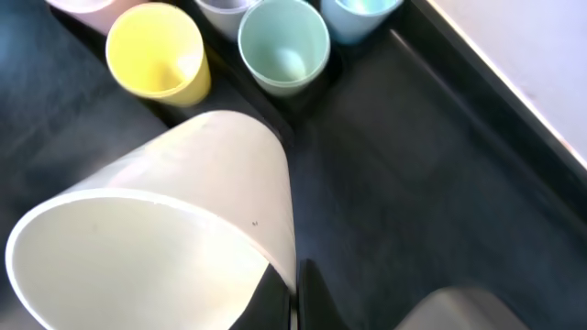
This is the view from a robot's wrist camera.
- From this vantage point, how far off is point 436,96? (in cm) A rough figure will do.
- roughly 35 centimeters
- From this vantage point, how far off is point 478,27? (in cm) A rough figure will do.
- roughly 30 centimeters
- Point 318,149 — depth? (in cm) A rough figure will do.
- roughly 34 centimeters
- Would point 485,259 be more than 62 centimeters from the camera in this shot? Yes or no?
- no
